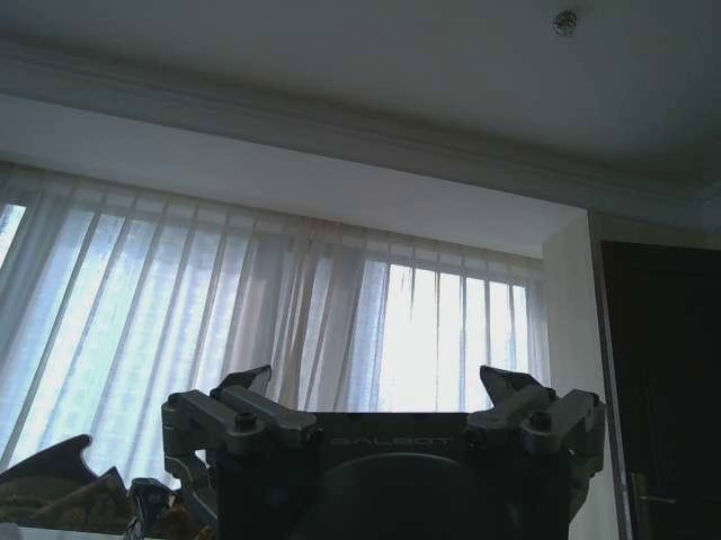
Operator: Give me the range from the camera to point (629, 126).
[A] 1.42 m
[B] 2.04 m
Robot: [B]
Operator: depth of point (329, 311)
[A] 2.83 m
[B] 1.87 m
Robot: [A]
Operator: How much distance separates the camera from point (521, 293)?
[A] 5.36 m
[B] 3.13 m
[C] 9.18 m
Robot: [B]
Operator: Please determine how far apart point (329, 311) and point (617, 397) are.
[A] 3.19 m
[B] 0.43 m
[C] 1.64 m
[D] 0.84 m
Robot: [C]
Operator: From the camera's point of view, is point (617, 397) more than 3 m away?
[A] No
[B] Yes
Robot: [A]
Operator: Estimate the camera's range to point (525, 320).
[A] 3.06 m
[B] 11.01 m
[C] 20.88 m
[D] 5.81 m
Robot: [A]
